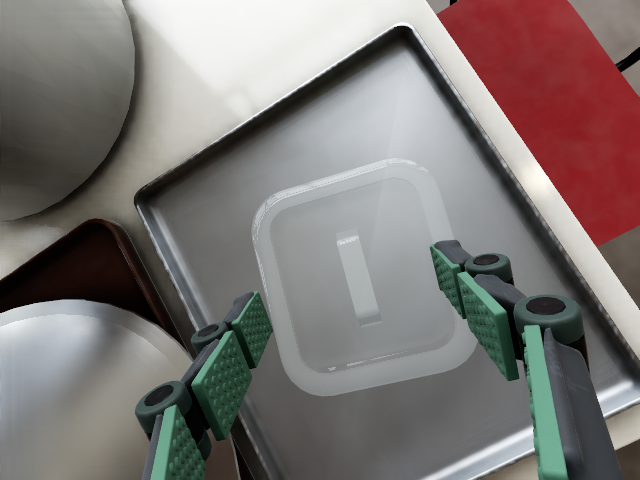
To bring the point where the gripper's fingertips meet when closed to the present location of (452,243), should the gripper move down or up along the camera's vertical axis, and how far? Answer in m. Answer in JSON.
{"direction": "up", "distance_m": 0.028}

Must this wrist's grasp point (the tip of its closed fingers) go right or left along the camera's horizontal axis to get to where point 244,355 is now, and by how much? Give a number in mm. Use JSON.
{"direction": "left", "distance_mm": 47}

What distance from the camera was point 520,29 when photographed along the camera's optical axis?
569 mm

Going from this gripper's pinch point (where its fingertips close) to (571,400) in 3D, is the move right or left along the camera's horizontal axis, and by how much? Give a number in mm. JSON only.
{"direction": "right", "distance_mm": 39}

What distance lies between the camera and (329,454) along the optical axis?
0.29m

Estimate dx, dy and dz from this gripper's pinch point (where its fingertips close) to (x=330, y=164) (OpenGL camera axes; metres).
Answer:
(-0.004, 0.095, -0.139)

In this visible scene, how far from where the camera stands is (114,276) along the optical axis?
0.33 meters

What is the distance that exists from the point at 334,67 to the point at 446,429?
0.993 feet

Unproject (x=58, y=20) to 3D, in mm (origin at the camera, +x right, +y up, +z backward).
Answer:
(-189, 159, -258)

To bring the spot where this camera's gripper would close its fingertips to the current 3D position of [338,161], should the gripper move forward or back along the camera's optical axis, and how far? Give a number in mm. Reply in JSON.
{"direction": "forward", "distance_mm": 138}

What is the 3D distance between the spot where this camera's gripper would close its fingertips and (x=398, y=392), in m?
0.16

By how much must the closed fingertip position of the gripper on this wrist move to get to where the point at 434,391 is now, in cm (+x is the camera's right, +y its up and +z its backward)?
(7.7, -8.9, -11.3)

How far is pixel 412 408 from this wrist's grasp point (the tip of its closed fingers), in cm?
16.6

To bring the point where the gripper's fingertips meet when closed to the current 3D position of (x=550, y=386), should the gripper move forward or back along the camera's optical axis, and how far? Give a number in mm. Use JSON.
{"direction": "back", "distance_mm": 94}

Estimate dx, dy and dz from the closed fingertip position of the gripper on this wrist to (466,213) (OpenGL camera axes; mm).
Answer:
(104, 51, -118)

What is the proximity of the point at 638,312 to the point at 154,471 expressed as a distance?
330 millimetres

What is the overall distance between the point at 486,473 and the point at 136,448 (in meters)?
0.26

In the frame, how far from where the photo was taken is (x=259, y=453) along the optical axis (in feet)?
0.93

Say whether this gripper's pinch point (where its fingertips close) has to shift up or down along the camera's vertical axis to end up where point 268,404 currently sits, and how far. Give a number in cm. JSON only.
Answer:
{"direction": "down", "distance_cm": 10.9}

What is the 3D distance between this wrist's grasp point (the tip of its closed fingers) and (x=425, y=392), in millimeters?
162
